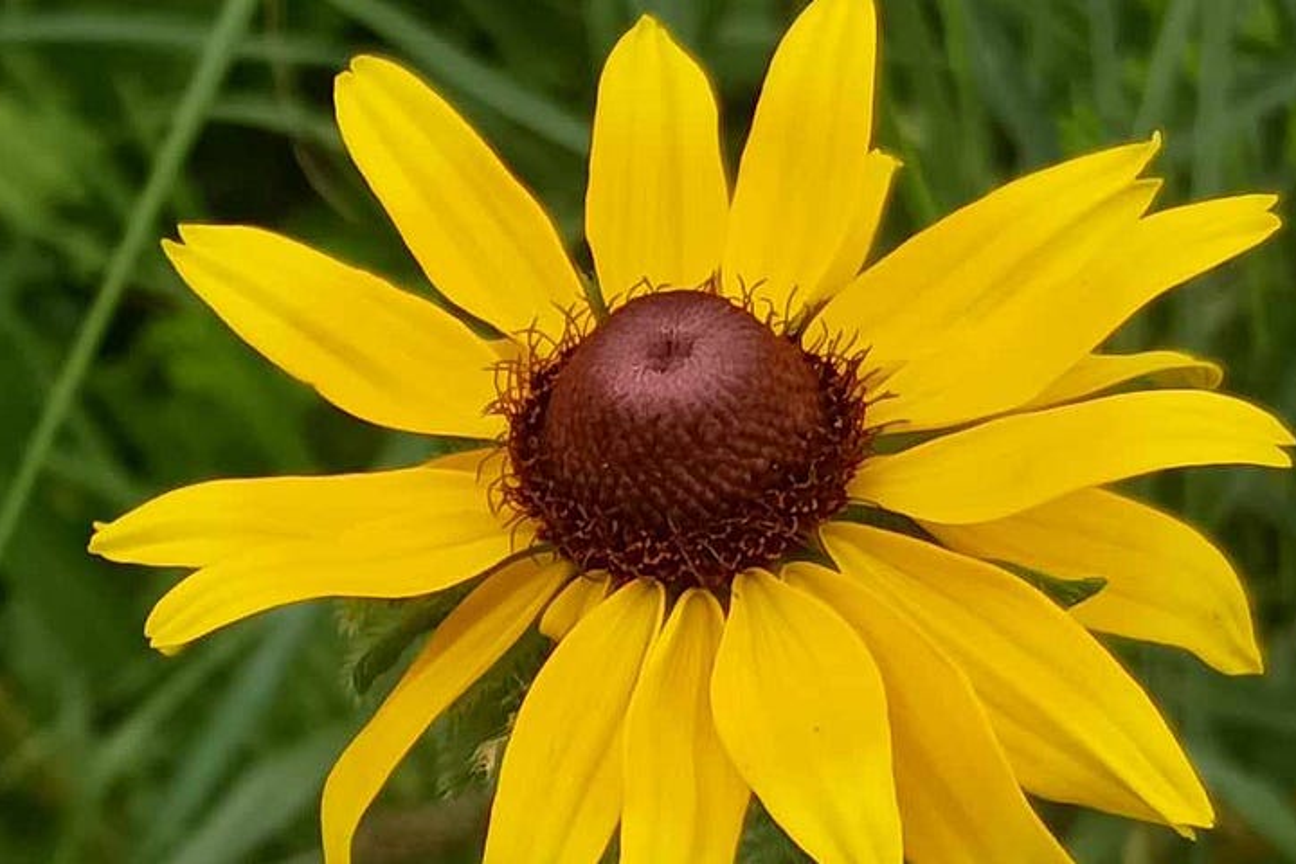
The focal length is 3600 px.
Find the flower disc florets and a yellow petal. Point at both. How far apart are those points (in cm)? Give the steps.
Flower disc florets: at (683, 441), depth ≈ 17.9 cm
Yellow petal: at (1068, 454), depth ≈ 16.9 cm
Difference across the image ≈ 1.7 cm
Depth difference = 17.9 - 16.9 = 1.0 cm
Straight-line distance = √(difference across the image² + depth difference²) = √(1.7² + 1.0²) = 2.0 cm
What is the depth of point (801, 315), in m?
0.185
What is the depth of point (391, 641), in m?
0.183
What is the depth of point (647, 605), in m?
0.180
